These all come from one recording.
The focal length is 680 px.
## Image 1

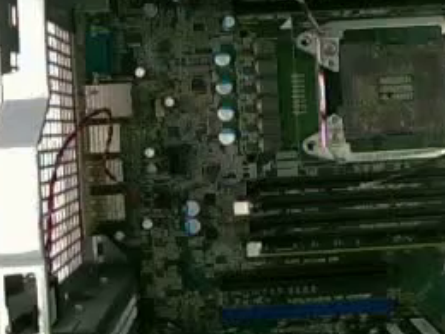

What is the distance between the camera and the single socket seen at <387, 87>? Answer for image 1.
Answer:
approx. 35.7 cm
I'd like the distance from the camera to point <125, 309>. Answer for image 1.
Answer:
approx. 32.7 cm
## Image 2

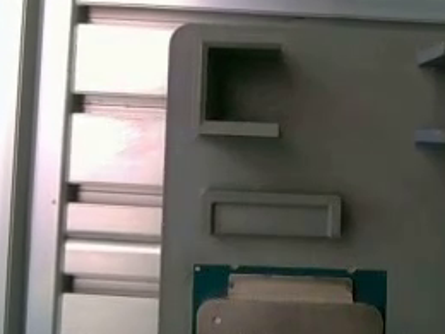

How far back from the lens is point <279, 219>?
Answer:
approx. 28.6 cm
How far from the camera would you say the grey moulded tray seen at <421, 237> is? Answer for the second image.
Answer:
approx. 29.4 cm
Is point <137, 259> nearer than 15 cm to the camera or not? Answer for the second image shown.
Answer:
no
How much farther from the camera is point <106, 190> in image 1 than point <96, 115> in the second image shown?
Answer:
4.7 cm
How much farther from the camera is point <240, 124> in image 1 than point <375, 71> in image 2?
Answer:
7.0 cm
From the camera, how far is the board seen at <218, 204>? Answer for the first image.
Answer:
approx. 36.4 cm
